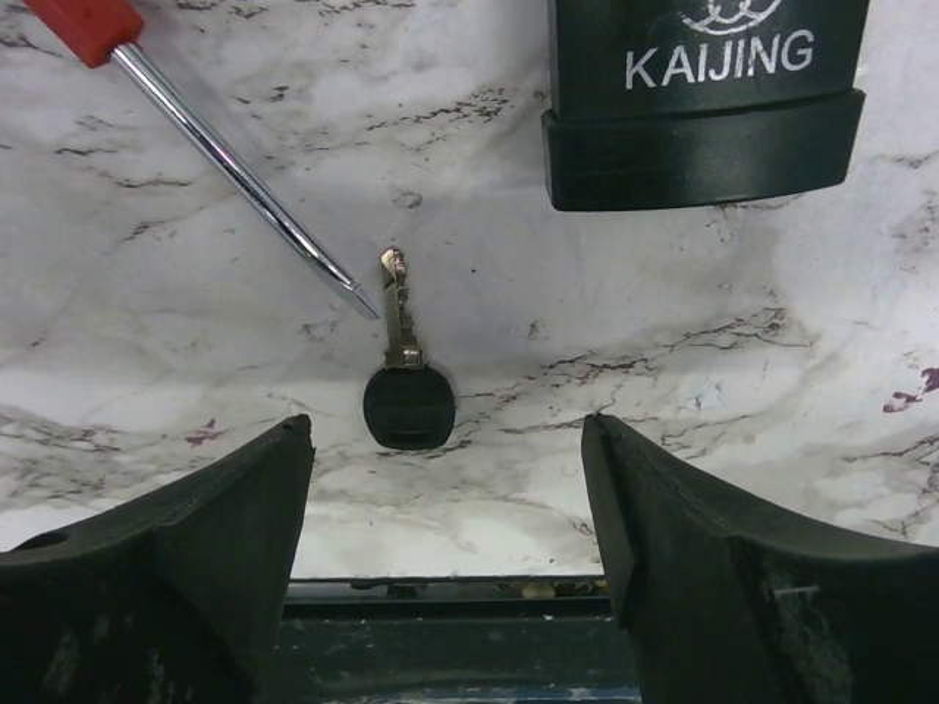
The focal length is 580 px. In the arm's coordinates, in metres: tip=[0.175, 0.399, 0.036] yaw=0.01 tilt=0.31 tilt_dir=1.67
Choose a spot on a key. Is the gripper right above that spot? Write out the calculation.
Key: pixel (407, 385)
Spot straight below the gripper: (455, 387)
Offset right in the image ≈ -0.014 m
Offset up in the image ≈ 0.003 m
Image right, in the arm's axes = (cos(yaw), sin(yaw)) = (cos(0.01), sin(0.01)) = (1.000, 0.010)
Image up, in the arm's axes = (-sin(yaw), cos(yaw)) = (-0.010, 1.000)
Move = offset right * image right + offset up * image up = -0.014 * (1.000, 0.010) + 0.003 * (-0.010, 1.000) = (-0.014, 0.003) m
Goal = tip + move = (0.175, 0.399) + (-0.014, 0.003) = (0.161, 0.402) m
Length of the move = sqrt((-0.014)^2 + 0.003^2) = 0.014 m
Lined up (within 0.02 m)? 0.014 < 0.02, so yes
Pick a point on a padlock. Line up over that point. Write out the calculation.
Padlock: pixel (703, 103)
Spot straight below the gripper: (455, 387)
Offset right in the image ≈ 0.048 m
Offset up in the image ≈ 0.080 m
Image right, in the arm's axes = (cos(yaw), sin(yaw)) = (cos(0.01), sin(0.01)) = (1.000, 0.010)
Image up, in the arm's axes = (-sin(yaw), cos(yaw)) = (-0.010, 1.000)
Move = offset right * image right + offset up * image up = 0.048 * (1.000, 0.010) + 0.080 * (-0.010, 1.000) = (0.047, 0.080) m
Goal = tip + move = (0.175, 0.399) + (0.047, 0.080) = (0.222, 0.479) m
Length of the move = sqrt(0.047^2 + 0.080^2) = 0.093 m
Lined up to begin with (within 0.02 m)? 0.093 >= 0.02, so no
